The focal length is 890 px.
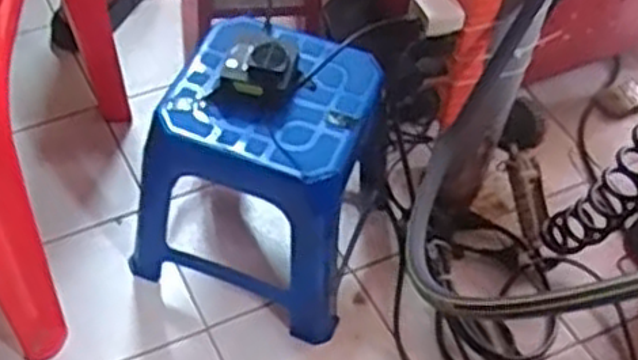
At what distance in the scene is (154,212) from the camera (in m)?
1.036

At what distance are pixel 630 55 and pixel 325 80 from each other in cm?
67.2

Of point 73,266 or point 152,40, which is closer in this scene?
point 73,266

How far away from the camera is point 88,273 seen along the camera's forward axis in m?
1.103

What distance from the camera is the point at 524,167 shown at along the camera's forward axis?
119.2 centimetres

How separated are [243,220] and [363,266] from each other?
0.584 feet

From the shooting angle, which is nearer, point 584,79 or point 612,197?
point 612,197

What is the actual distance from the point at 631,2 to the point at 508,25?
16.77 inches

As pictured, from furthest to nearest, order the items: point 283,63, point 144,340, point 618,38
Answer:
point 618,38
point 144,340
point 283,63

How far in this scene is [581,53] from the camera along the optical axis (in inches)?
52.81

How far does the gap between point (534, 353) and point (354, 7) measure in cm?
68.1

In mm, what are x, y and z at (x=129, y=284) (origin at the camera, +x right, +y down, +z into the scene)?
(-238, 131, 1105)

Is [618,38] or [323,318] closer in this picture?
[323,318]

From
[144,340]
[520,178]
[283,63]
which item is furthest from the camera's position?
[520,178]

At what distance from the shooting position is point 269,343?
3.541 ft

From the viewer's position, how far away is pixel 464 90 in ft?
3.337

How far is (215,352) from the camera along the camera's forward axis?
3.524 ft

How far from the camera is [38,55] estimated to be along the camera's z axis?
1.374 m

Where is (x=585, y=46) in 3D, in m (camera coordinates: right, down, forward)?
(0.389, -0.195, 1.330)

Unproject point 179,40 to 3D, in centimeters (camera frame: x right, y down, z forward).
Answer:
(-22.4, -22.5, 142.1)

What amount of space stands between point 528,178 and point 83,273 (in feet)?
1.934

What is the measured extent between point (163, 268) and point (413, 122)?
428 mm

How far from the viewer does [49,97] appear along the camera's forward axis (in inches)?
51.22
